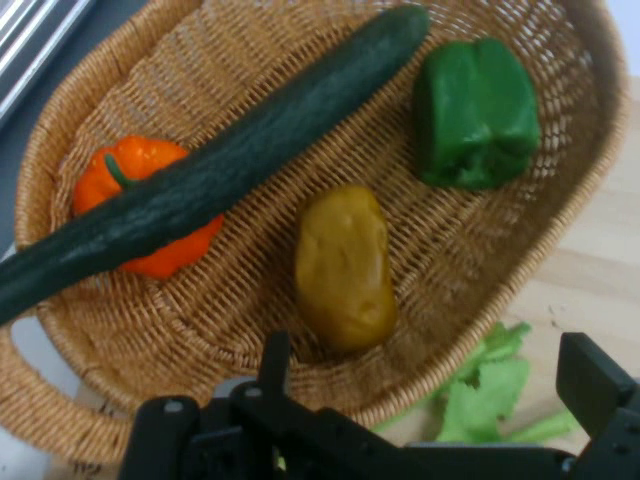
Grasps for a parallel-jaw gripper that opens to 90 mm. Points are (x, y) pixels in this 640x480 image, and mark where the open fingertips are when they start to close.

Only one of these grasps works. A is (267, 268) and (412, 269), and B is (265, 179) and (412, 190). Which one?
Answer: A

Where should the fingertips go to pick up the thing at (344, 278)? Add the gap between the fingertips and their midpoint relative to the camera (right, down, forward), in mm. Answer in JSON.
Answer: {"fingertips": [[275, 280], [403, 267]], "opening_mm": 74, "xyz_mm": [11, 20, 345]}

